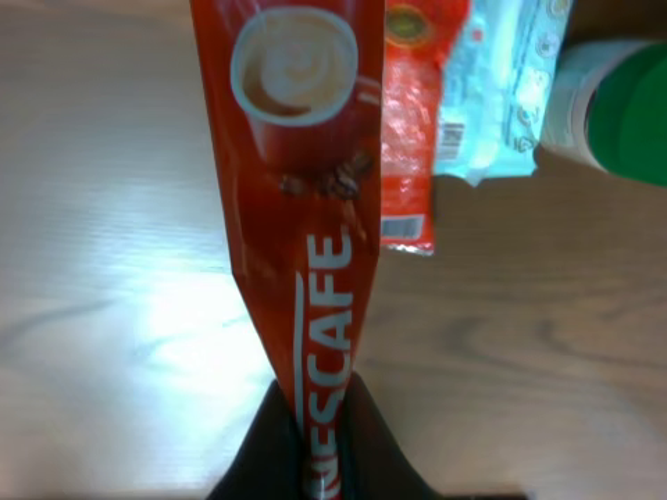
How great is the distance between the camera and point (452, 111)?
0.26m

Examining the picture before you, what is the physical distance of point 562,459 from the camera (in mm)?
434

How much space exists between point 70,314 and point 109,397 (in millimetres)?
76

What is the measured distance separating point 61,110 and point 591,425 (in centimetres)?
48.9

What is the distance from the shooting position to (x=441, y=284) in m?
0.34

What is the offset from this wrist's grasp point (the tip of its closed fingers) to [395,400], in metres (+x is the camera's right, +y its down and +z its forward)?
(0.056, 0.089, 0.279)

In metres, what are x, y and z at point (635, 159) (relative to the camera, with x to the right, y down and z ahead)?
(0.144, -0.044, 0.223)

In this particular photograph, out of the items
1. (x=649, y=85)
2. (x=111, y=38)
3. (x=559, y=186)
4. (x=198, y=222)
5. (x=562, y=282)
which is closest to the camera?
(x=649, y=85)

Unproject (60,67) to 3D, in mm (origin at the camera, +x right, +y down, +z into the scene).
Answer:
(-152, -102, 240)

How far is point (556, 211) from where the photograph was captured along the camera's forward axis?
32.5 cm

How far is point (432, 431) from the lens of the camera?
0.40 metres

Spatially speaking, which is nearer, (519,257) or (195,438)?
(519,257)

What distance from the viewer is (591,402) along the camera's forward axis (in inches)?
16.06

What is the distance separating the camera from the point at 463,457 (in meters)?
0.41

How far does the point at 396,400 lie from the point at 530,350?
0.377ft

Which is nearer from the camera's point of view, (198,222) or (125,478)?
(198,222)

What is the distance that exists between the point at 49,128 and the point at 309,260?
0.831ft

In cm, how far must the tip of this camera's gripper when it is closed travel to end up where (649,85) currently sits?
21.8

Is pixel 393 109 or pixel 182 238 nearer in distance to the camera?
pixel 393 109

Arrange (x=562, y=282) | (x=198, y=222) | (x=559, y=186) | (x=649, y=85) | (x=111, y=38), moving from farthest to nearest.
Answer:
1. (x=562, y=282)
2. (x=559, y=186)
3. (x=198, y=222)
4. (x=111, y=38)
5. (x=649, y=85)

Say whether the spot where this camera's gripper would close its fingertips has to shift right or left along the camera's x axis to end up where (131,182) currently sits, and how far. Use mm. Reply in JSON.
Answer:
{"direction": "left", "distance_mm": 119}

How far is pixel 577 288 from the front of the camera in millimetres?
355

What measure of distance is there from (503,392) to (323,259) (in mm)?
368

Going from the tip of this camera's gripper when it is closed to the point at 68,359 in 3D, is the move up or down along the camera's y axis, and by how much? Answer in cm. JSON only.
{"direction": "down", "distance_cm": 4.5}

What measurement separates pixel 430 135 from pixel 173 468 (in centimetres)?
33.1

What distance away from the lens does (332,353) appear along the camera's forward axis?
73 mm

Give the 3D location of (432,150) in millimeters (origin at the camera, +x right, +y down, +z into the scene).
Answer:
(56, -56, 257)
